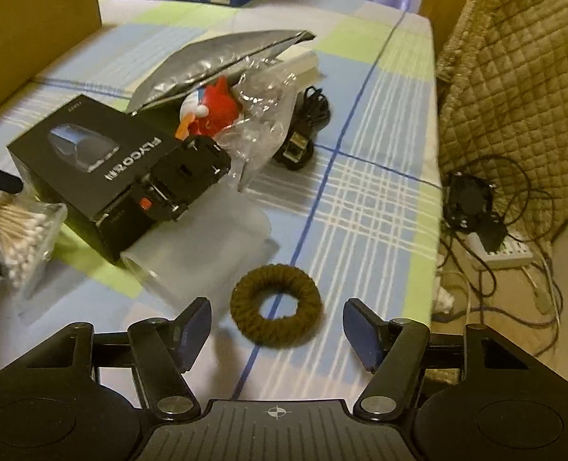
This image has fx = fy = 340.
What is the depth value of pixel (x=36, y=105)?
295mm
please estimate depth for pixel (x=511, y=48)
433mm
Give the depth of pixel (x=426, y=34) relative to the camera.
461mm
